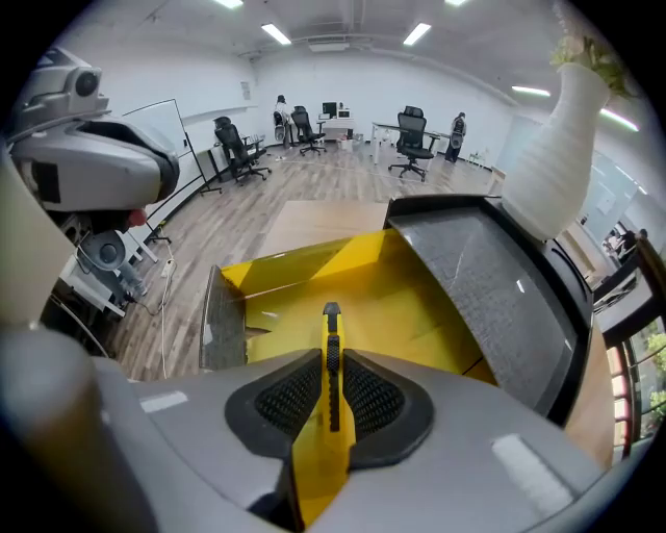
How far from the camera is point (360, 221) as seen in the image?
0.775 feet

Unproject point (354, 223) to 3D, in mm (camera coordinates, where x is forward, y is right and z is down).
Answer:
(233, 33, -70)

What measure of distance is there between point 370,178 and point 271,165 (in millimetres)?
2220

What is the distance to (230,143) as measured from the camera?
1.708 meters

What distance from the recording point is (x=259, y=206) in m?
1.823

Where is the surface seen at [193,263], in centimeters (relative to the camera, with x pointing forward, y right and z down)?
(125.3, -136.8, -5.6)

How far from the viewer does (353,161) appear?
284.8 centimetres

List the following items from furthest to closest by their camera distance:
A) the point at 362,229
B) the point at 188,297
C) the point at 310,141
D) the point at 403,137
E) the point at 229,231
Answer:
1. the point at 310,141
2. the point at 403,137
3. the point at 229,231
4. the point at 188,297
5. the point at 362,229

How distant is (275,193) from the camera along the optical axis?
2041 mm

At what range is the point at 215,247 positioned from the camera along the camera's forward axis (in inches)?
54.48

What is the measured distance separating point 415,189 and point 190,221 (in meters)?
3.322

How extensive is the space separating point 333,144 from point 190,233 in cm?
446.7

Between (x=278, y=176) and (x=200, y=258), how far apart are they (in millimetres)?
1957

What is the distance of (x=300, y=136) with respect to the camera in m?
2.945

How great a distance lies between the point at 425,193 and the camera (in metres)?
2.010

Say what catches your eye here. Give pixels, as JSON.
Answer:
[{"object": "open yellow-lined box", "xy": [302, 273]}, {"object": "yellow utility knife", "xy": [330, 330]}]

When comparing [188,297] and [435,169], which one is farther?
[435,169]

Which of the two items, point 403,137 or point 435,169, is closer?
point 403,137
